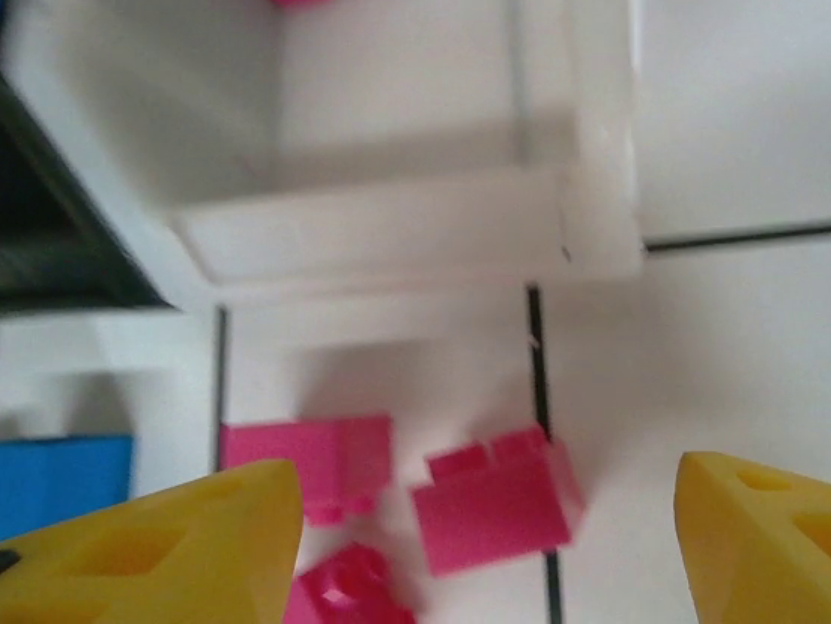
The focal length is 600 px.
Q1. From which side of the photo should a sideways-moving cover start so that the blue lego @ (48, 481) stays visible longer than the pink brick @ (340, 454), left or right?
A1. right

Q2. If the blue lego @ (48, 481) is nudged a bit to the right in the camera view, does the horizontal gap between it and the pink brick @ (340, 454) shrink?
A2. yes

